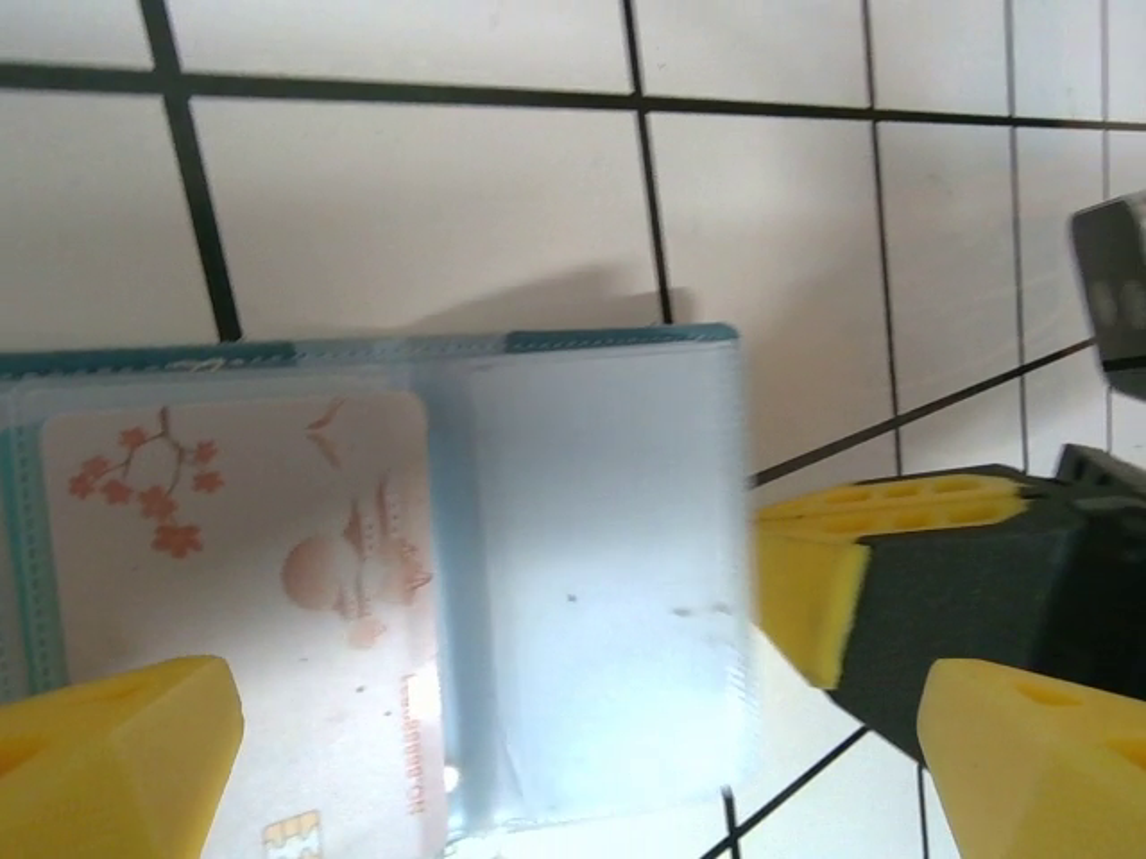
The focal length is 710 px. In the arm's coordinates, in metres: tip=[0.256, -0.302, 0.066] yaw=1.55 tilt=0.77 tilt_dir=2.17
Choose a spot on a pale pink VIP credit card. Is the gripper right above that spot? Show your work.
Pale pink VIP credit card: at (244, 532)
Spot straight below the gripper: (425, 611)
Offset right in the picture ≈ -0.030 m
Offset up in the picture ≈ 0.018 m
Picture right, in the arm's axes = (cos(yaw), sin(yaw)) = (cos(1.55), sin(1.55)) = (0.021, 1.000)
Picture up, in the arm's axes = (-sin(yaw), cos(yaw)) = (-1.000, 0.021)
Move = offset right × picture right + offset up × picture up = -0.030 × (0.021, 1.000) + 0.018 × (-1.000, 0.021) = (-0.019, -0.030) m
Goal = tip + move = (0.256, -0.302) + (-0.019, -0.030) = (0.237, -0.332) m
Distance to move = √((-0.019)² + (-0.030)²) = 0.036 m
Lined up (within 0.02 m)? 0.036 ≥ 0.02, so no
